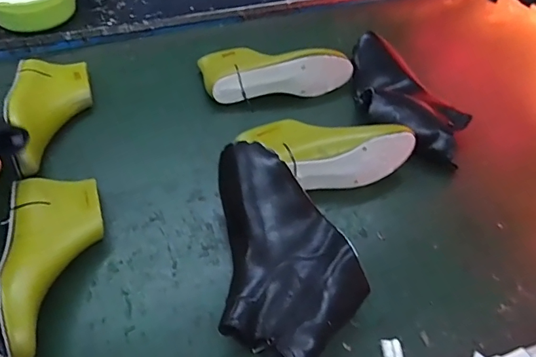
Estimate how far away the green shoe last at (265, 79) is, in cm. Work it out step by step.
Edge pixels: (202, 80), (353, 67)
Real size ≈ 26.9 cm
Size in pixels = √((353 − 202)² + (80 − 67)²) = 152 px
Focal length ≈ 450 px
Distance from the camera = focal length × real size / size in pixels = 450 × 26.9 / 152 = 79.6 cm
